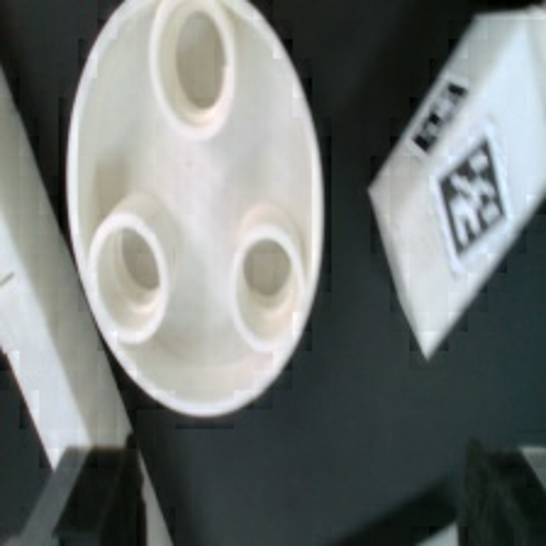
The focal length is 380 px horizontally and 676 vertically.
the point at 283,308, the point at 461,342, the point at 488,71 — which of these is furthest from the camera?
the point at 461,342

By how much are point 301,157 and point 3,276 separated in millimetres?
125

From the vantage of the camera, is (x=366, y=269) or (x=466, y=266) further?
(x=366, y=269)

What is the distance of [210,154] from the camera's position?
0.170m

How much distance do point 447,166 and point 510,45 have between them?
3.1 centimetres

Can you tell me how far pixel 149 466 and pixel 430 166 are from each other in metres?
0.164

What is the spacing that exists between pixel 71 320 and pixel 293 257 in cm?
10.5

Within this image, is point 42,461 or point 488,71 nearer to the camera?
point 488,71

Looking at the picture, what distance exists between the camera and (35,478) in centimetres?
21.2

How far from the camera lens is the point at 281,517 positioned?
8.48 inches

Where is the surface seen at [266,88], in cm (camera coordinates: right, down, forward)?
(-0.4, -4.3, 16.3)

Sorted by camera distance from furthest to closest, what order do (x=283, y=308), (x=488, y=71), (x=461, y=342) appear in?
1. (x=461, y=342)
2. (x=283, y=308)
3. (x=488, y=71)

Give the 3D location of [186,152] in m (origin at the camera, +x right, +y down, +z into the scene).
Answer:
(-0.040, -0.029, 0.170)

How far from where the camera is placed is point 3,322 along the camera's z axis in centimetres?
16.0

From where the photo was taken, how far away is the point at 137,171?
0.171m

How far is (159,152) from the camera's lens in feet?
0.556

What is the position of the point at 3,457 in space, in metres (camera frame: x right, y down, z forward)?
(-0.148, 0.058, 0.209)

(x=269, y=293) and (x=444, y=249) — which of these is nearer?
(x=444, y=249)

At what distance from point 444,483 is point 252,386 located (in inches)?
4.57

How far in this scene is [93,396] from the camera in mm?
182

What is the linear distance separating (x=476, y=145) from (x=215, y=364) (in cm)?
12.3

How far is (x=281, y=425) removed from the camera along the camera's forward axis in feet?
0.672

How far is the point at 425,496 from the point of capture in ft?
0.696
